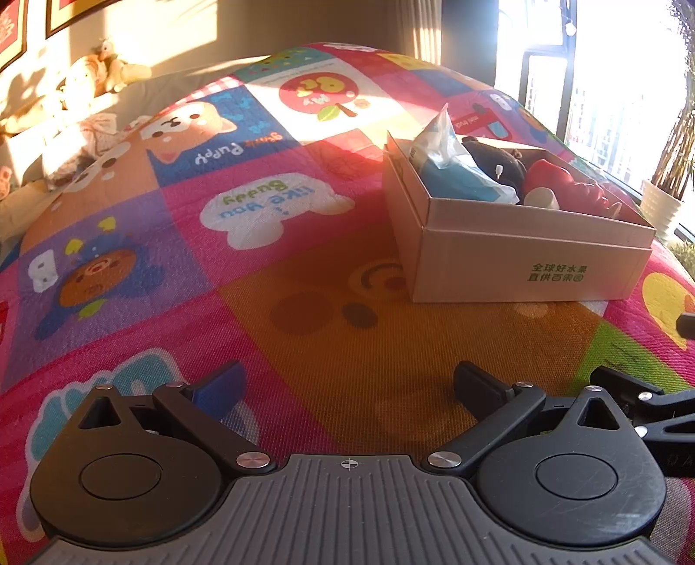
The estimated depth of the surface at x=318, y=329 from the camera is 18.1 cm.
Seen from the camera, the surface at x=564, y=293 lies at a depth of 19.2 cm.
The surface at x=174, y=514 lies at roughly 4.0 cm from the camera.
